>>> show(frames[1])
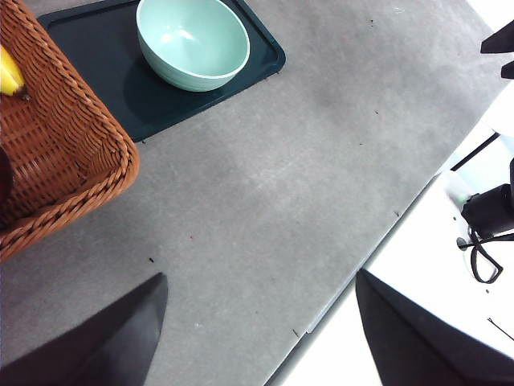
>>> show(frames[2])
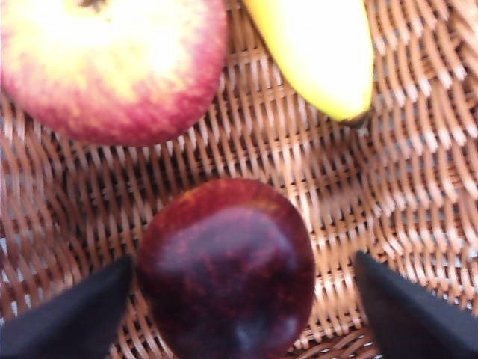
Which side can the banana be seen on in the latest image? Right.
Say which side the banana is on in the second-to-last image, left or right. Left.
